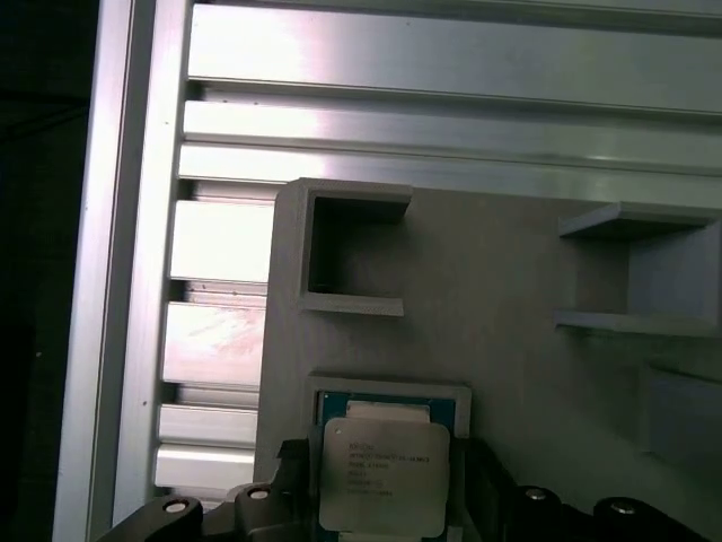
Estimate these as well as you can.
[INFO] est. distance the cpu seen at (384, 475) to the grey fixture seen at (496, 283): 8 centimeters
[INFO] camera-to-cpu seen at (384, 475) distance: 15 centimeters
[INFO] measured distance point (553, 469) to point (309, 332): 10 centimeters
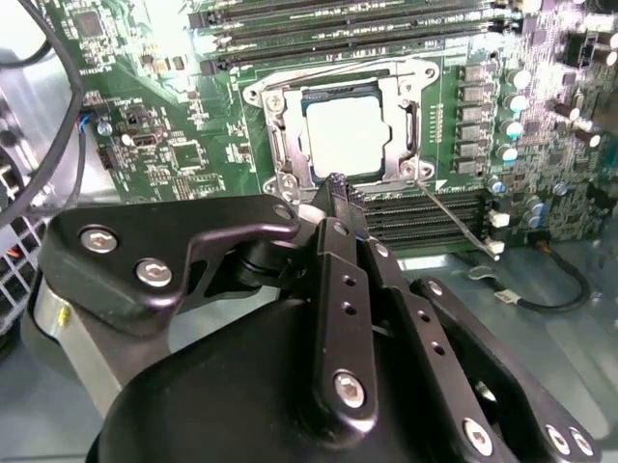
[INFO] est. distance point (527, 37) to point (266, 25): 13 centimeters
[INFO] camera-to-cpu seen at (346, 134) distance: 21 centimeters
[INFO] measured distance the cpu seen at (346, 134) to the motherboard socket seen at (279, 144): 4 centimeters
